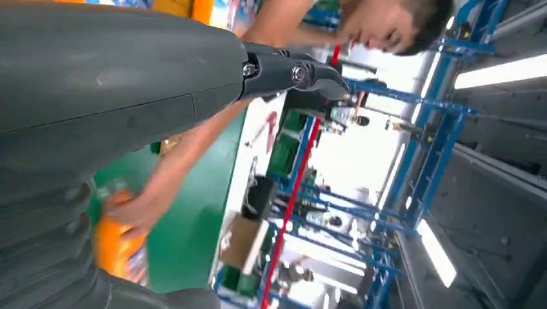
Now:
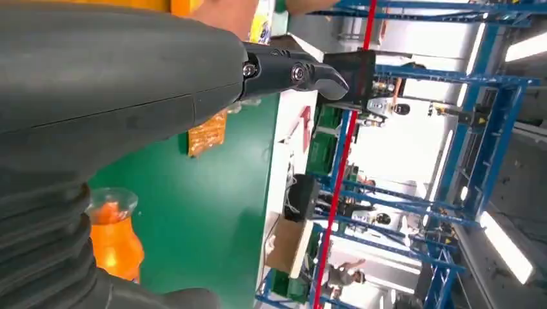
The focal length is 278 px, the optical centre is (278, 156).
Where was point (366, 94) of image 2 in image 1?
[330, 104]
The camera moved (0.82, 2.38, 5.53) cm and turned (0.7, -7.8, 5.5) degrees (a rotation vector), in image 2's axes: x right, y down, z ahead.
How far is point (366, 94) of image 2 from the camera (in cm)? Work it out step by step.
In image 1: (330, 104)
Lens distortion: small
With the camera's turn undone = (330, 104) rotated by (-0.7, 7.8, -5.5) degrees = (365, 99)
Disparity in y = 99 - 94 = 5 px, too small to triangulate
Depth by eye ≈ 178.5 cm
